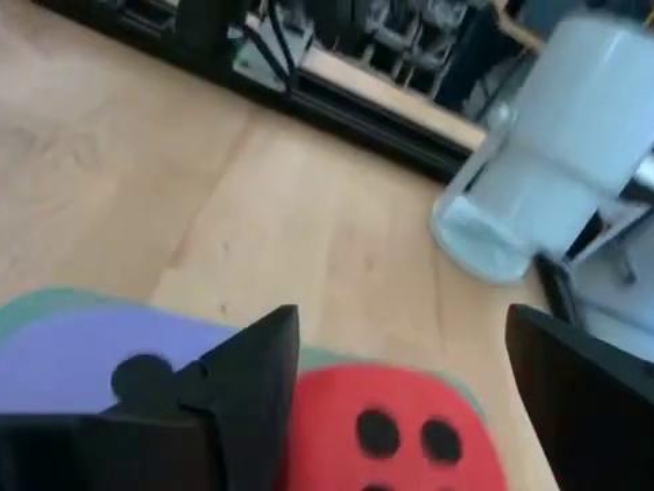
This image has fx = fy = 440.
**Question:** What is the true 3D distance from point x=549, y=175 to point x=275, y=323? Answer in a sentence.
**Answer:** Point x=549, y=175 and point x=275, y=323 are 0.271 metres apart.

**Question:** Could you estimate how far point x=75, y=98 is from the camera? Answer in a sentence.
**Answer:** The depth of point x=75, y=98 is 0.309 metres.

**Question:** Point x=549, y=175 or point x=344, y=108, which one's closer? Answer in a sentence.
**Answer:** Depth-wise, of point x=344, y=108 and point x=549, y=175, the nearer is point x=549, y=175.

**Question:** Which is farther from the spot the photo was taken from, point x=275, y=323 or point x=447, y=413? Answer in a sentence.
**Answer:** Ranking point x=275, y=323 and point x=447, y=413 by depth, the farther comes out as point x=447, y=413.

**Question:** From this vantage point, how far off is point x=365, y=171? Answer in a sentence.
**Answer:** The camera is separated from point x=365, y=171 by 0.396 metres.

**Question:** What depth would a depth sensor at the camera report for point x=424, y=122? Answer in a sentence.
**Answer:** The z-distance from the camera to point x=424, y=122 is 0.474 metres.

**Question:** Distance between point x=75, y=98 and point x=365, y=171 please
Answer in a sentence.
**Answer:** The distance separating point x=75, y=98 and point x=365, y=171 is roughly 0.223 metres.

